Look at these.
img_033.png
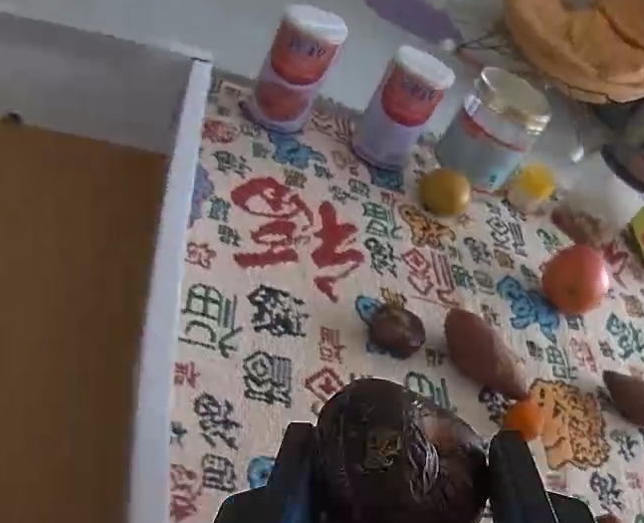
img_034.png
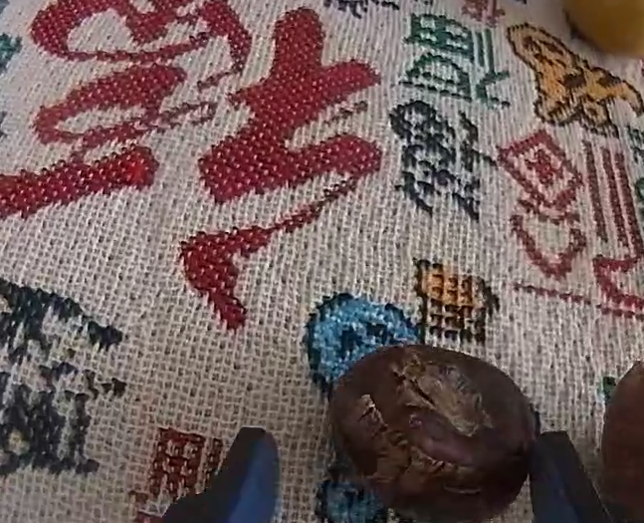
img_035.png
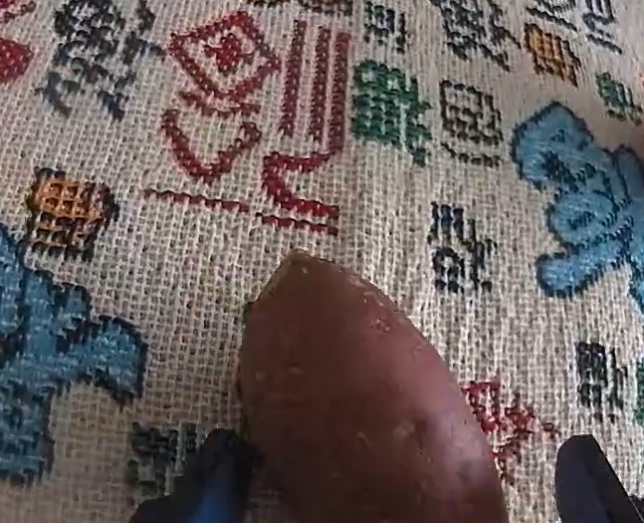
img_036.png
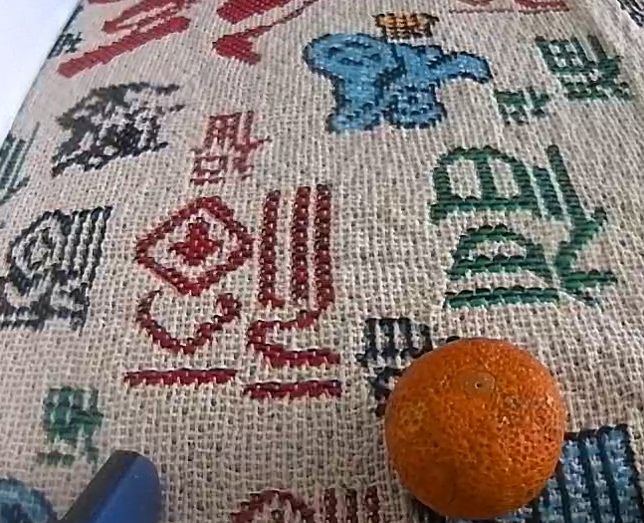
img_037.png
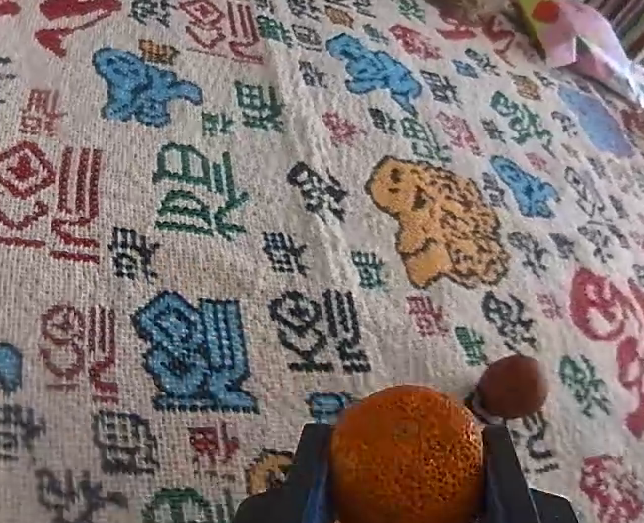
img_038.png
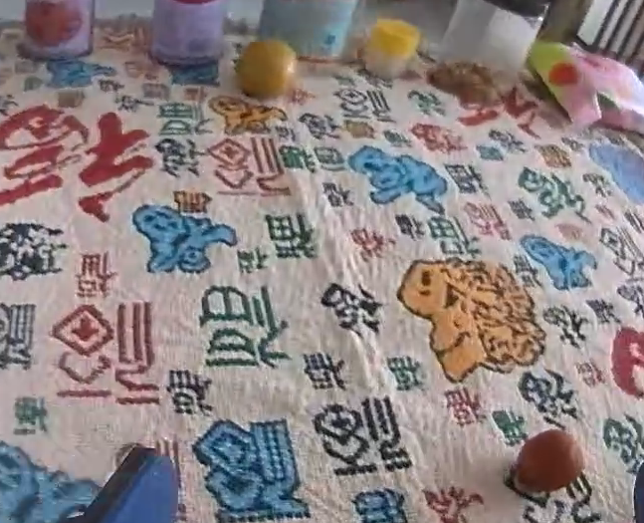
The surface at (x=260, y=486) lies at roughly 25.6 centimetres from the camera.
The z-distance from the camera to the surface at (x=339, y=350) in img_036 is 13.3 centimetres.
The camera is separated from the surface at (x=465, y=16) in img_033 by 287.7 centimetres.
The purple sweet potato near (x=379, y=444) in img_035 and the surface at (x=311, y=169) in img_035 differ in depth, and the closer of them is the purple sweet potato near (x=379, y=444) in img_035.
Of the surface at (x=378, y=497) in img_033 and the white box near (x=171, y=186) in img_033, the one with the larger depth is the white box near (x=171, y=186) in img_033.
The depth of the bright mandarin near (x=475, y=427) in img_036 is 9.4 centimetres.
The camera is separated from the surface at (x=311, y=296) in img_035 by 11.1 centimetres.
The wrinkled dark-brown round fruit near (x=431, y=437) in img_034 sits 11.6 centimetres from the camera.
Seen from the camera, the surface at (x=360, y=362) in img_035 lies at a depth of 10.5 centimetres.
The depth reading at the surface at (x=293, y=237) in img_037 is 28.9 centimetres.
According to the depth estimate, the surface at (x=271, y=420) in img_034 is 13.7 centimetres from the camera.
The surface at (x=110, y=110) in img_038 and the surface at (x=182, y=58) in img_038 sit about 9.5 centimetres from each other.
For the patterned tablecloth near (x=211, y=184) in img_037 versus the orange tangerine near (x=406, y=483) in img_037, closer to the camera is the orange tangerine.
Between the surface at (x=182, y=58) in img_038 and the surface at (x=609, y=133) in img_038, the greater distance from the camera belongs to the surface at (x=609, y=133) in img_038.
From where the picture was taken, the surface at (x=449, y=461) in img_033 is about 10.8 centimetres away.
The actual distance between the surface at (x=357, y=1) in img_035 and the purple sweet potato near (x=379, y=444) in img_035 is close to 14.4 centimetres.
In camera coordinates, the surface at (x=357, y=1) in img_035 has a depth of 18.7 centimetres.
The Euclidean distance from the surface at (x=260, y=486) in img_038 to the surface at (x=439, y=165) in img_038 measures 31.1 centimetres.
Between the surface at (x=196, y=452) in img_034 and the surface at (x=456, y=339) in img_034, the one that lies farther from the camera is the surface at (x=456, y=339) in img_034.
